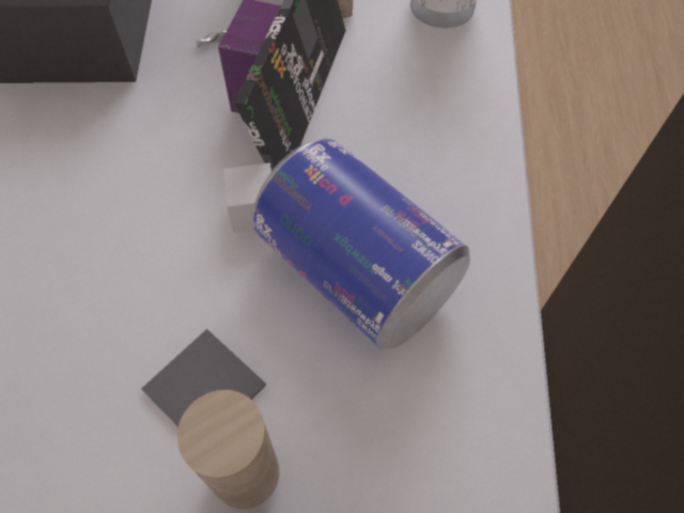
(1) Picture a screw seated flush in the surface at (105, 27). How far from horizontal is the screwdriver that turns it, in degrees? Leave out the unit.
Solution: 0
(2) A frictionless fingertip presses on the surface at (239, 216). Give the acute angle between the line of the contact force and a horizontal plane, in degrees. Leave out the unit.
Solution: 0
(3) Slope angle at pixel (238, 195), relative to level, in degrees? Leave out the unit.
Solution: 0
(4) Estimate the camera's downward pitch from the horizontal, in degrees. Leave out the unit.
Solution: 60
